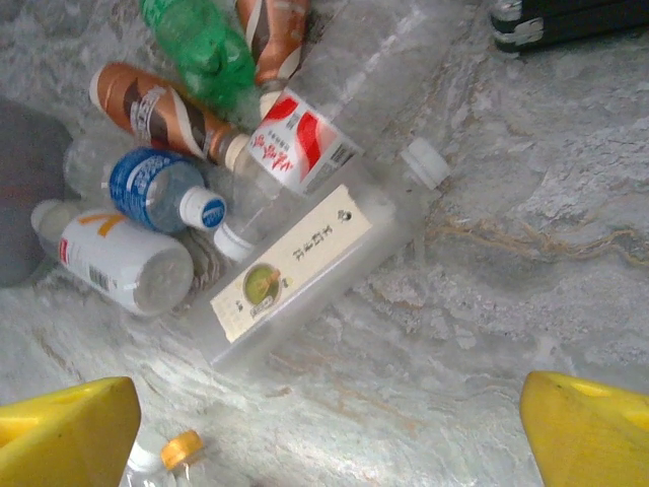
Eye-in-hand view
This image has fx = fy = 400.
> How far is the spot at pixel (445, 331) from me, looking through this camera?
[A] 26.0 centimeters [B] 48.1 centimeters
[A]
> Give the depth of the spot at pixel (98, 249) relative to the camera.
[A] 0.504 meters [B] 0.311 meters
[B]
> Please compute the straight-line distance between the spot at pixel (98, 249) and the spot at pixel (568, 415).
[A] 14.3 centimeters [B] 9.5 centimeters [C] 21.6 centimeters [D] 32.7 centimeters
[D]
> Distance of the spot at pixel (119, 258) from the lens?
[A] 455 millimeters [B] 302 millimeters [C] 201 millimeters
[B]
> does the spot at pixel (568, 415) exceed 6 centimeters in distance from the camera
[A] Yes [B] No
[A]
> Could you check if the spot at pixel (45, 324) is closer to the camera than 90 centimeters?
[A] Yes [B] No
[A]
